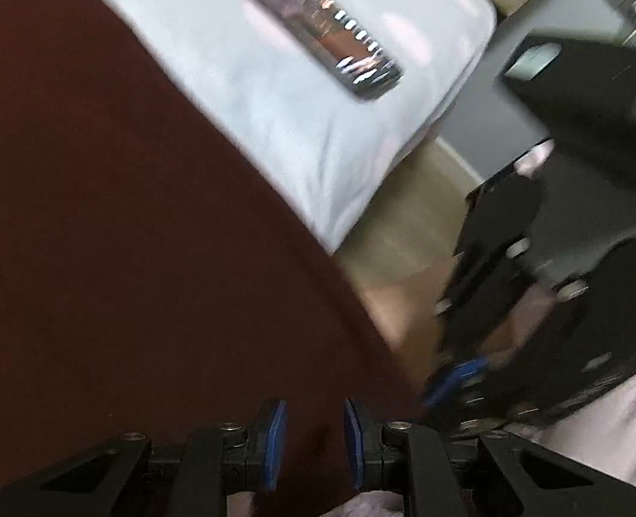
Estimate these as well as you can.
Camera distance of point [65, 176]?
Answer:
5.7 inches
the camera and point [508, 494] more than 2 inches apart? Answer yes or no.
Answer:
yes
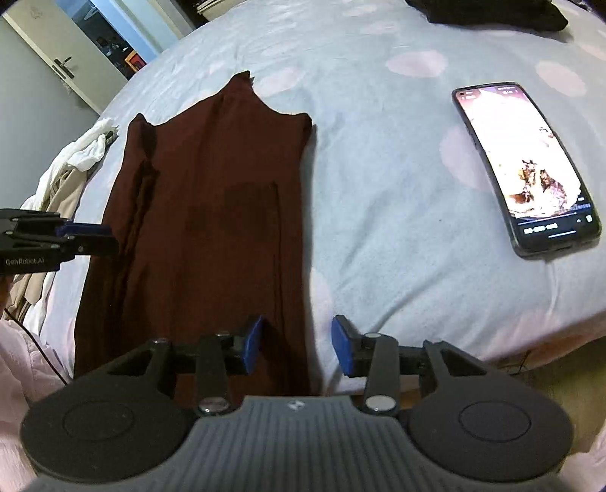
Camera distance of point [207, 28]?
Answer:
38.8 inches
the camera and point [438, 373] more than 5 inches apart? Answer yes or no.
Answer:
no
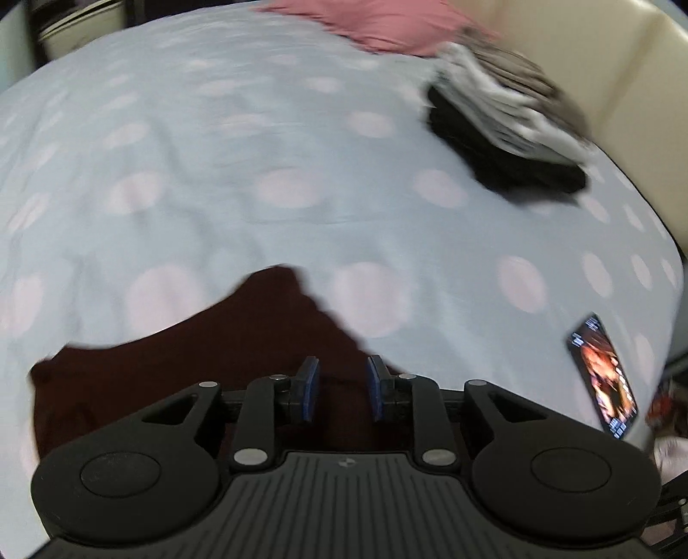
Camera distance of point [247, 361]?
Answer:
8.5 inches
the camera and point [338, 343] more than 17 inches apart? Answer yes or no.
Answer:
no
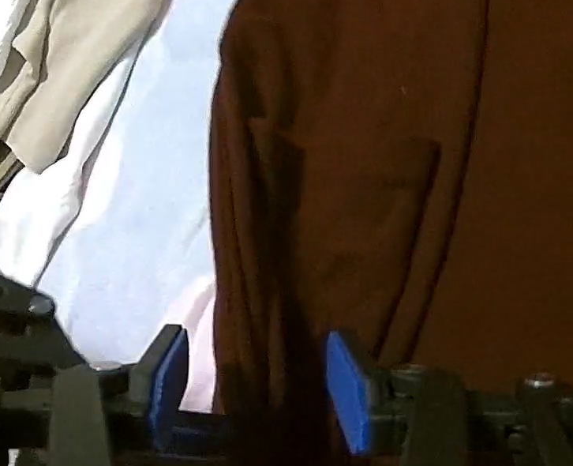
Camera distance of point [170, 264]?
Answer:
11.5 inches
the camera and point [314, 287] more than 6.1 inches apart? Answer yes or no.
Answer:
yes
